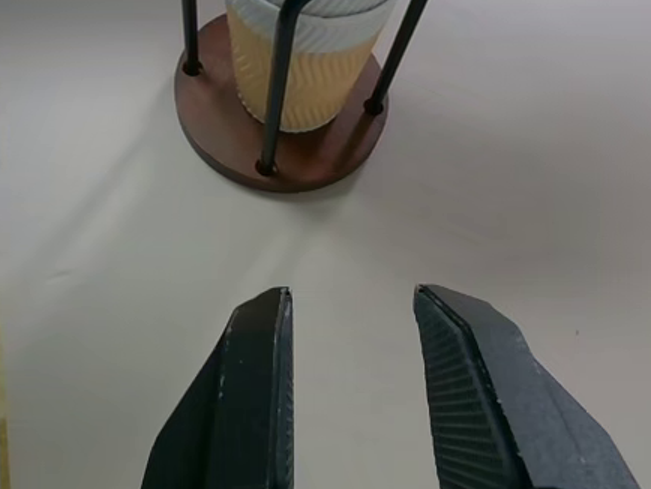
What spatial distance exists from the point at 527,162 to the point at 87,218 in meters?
0.219

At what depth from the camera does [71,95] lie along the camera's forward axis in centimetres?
28.1

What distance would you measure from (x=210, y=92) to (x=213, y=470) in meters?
0.249

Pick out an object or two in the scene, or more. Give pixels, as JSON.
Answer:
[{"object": "cups", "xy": [302, 42]}]

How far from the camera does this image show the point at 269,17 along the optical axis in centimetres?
20.8

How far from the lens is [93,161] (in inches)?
10.71

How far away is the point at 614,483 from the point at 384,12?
0.189m

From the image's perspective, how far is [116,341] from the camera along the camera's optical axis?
248 millimetres

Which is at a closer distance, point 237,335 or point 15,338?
point 237,335

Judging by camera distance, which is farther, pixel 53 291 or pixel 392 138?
pixel 392 138

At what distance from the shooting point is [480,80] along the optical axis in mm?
325

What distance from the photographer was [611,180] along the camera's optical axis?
319mm

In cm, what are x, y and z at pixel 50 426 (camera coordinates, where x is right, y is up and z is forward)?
(-11.2, -7.4, 23.4)

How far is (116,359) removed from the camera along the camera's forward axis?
246 millimetres

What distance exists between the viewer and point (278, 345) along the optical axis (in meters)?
0.078

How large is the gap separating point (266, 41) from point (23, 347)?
16.0 cm

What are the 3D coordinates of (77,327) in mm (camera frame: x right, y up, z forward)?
(-106, -35, 247)

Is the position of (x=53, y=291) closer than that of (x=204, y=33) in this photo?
Yes
